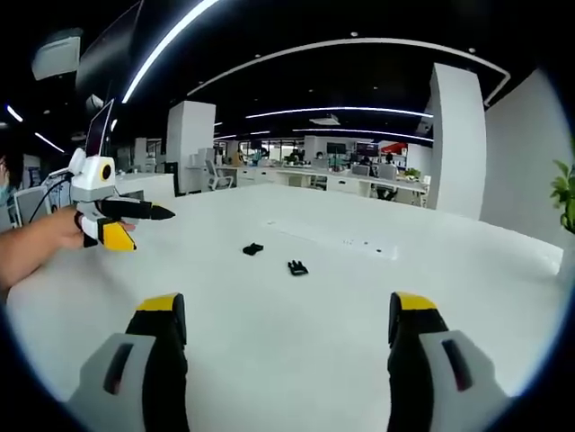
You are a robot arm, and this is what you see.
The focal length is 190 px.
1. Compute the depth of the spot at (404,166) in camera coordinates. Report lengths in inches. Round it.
around 182 inches
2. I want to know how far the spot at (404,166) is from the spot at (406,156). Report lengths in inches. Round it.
around 12 inches
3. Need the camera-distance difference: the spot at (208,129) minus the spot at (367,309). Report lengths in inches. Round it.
around 166 inches
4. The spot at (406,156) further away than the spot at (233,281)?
yes
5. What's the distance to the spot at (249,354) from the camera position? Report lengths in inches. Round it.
around 5 inches
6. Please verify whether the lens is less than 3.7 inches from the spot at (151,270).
no
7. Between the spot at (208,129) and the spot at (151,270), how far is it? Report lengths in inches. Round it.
around 203 inches
